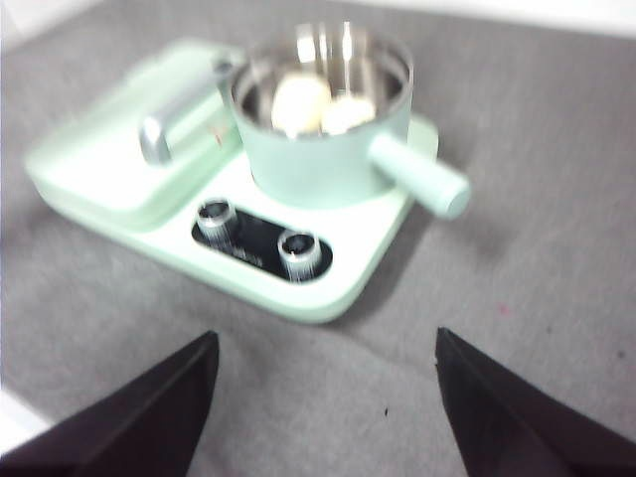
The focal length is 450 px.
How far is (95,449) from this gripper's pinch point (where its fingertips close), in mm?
65

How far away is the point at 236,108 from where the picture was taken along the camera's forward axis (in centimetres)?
36.2

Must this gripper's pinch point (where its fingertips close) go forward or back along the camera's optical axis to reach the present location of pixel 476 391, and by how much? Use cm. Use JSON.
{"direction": "back", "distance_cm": 3.0}

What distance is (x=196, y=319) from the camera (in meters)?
0.401

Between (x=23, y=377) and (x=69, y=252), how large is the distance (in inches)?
5.34

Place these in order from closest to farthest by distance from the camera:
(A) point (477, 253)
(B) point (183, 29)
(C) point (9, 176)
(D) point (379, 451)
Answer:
(D) point (379, 451) → (A) point (477, 253) → (C) point (9, 176) → (B) point (183, 29)

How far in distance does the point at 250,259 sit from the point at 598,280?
299 mm

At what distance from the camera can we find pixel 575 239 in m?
0.420

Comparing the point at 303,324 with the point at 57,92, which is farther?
the point at 57,92

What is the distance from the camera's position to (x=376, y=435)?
324 millimetres

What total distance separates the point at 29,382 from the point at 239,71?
318 millimetres

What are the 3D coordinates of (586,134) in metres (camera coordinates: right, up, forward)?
(0.299, 0.118, 0.517)

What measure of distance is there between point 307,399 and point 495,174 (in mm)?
312

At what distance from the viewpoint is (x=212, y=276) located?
37.4cm

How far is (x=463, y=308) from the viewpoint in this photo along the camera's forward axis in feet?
1.261

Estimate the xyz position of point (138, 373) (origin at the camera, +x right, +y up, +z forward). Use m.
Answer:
(-0.155, -0.113, 0.373)

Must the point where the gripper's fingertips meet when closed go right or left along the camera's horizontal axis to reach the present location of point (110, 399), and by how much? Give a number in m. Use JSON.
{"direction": "left", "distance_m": 0.042}

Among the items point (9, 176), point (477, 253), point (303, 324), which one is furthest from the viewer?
point (9, 176)

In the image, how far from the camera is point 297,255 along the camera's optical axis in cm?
34.5

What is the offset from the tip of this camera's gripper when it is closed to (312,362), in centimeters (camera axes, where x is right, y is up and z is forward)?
(-1.2, -7.2, 24.2)

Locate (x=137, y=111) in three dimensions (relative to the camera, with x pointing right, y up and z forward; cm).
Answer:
(-19.5, 13.0, 46.6)

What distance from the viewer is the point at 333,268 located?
13.97 inches

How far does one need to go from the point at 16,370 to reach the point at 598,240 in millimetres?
530

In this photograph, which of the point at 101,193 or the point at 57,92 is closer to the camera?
the point at 101,193

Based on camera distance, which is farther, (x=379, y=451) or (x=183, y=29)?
(x=183, y=29)

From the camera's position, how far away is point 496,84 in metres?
0.599

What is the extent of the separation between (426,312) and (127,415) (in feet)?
1.084
